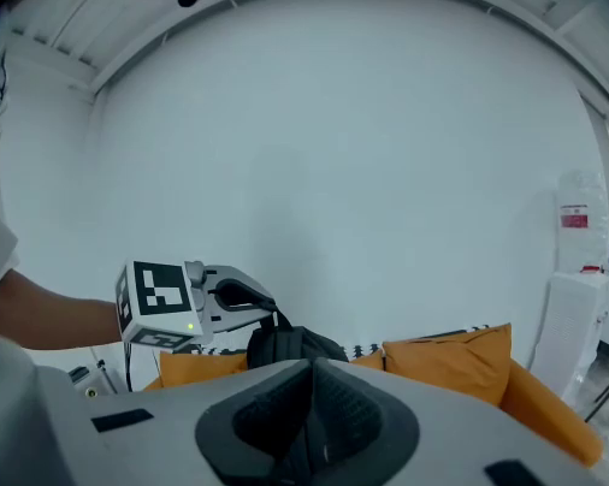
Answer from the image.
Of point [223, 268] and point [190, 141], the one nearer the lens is point [223, 268].
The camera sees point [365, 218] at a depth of 68.2 centimeters.
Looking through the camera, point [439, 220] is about 63.4 centimeters away.
